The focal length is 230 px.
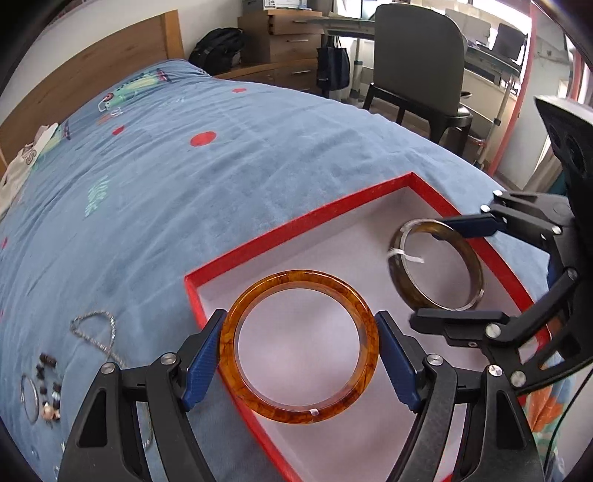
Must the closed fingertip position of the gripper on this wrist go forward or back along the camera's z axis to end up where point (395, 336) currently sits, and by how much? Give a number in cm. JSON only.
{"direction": "back", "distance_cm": 4.3}

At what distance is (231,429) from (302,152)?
0.909 feet

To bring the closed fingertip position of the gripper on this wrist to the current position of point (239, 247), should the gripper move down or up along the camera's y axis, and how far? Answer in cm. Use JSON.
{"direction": "up", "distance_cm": 3.7}

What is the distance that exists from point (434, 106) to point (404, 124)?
71.0cm

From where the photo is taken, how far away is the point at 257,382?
0.127 metres

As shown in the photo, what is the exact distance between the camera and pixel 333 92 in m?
1.417

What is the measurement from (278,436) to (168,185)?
10.79 inches

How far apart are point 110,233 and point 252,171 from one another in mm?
183

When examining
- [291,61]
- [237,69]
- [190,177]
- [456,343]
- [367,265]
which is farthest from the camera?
[291,61]

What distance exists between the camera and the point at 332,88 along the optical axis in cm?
125.6

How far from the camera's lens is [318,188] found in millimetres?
219

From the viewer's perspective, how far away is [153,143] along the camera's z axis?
0.314 meters

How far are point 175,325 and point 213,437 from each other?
3.26 inches

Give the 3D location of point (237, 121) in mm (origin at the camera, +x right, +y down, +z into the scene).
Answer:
(-108, -220, 329)

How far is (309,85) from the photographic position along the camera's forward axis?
137.4 cm

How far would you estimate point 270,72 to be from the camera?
3.745ft

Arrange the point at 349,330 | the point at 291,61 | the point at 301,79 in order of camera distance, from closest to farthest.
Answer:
the point at 349,330 → the point at 291,61 → the point at 301,79

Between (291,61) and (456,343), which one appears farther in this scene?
(291,61)

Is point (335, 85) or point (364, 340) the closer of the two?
point (364, 340)

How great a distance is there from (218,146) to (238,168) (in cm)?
7.8

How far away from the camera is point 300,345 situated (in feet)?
0.465

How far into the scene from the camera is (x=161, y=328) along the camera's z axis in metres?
0.138

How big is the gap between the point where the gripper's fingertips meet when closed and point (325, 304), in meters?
0.031

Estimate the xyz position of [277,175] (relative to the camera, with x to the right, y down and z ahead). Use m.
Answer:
(-0.025, -0.082, 0.232)

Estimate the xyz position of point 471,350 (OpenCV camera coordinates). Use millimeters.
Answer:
(135, 77, 129)

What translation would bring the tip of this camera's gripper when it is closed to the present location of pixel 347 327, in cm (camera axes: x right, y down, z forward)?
(3.2, 1.7, 1.8)
